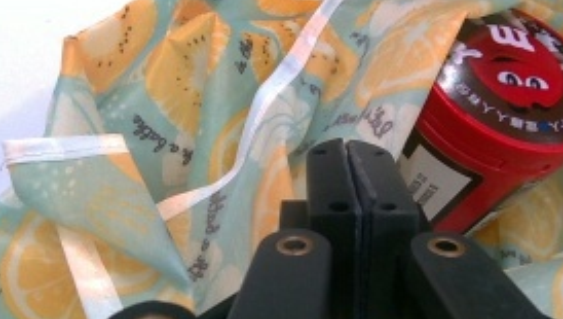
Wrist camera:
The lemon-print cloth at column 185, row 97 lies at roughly 16.2 cm from the camera.
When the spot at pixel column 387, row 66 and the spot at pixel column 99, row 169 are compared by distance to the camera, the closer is the spot at pixel column 99, row 169.
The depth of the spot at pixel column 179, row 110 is 16.0 cm.
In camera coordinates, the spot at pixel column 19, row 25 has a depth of 21.7 cm.
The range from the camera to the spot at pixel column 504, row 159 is 12.6 cm.
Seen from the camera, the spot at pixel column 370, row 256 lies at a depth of 8.1 cm.
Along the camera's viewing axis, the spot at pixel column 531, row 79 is 13.3 cm out.
